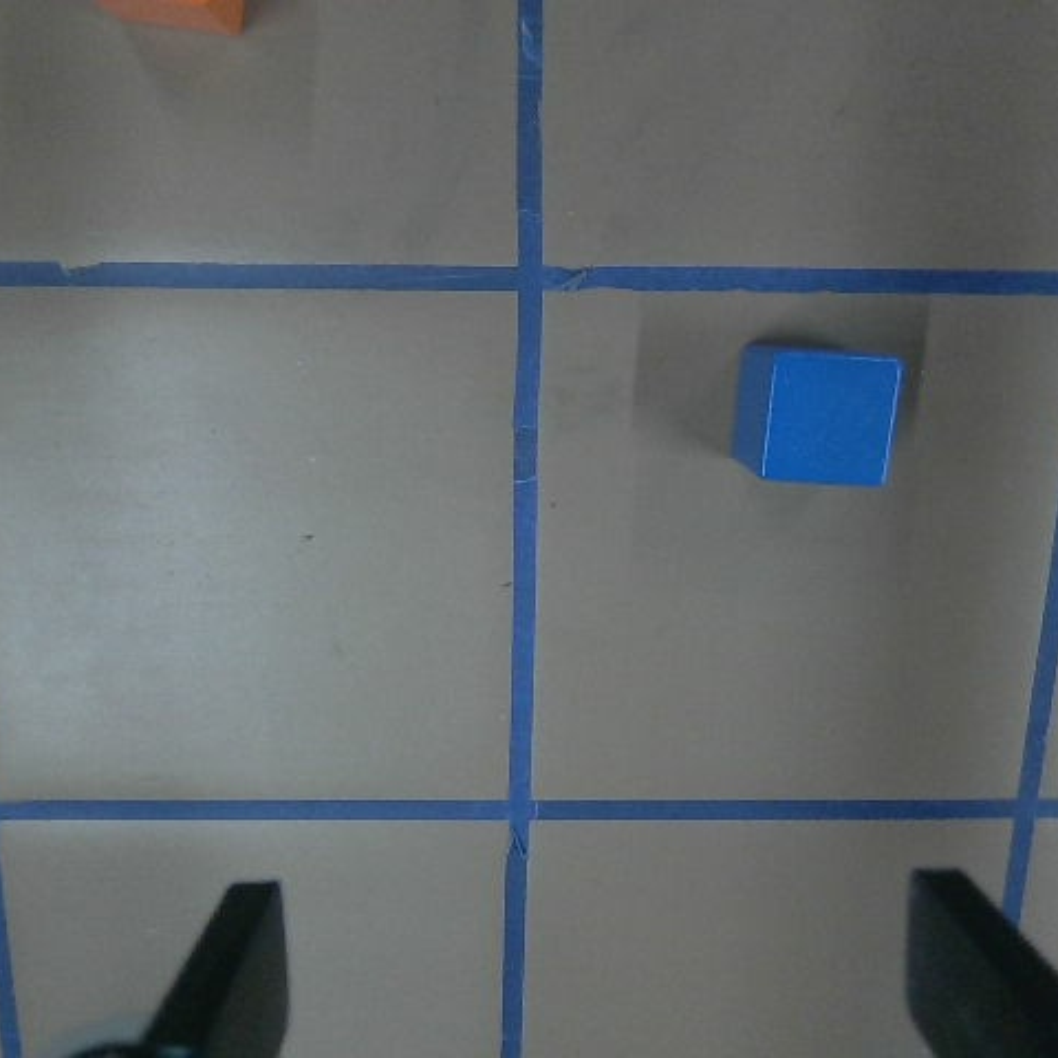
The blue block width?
2.6 inches
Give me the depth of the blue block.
15.3 inches
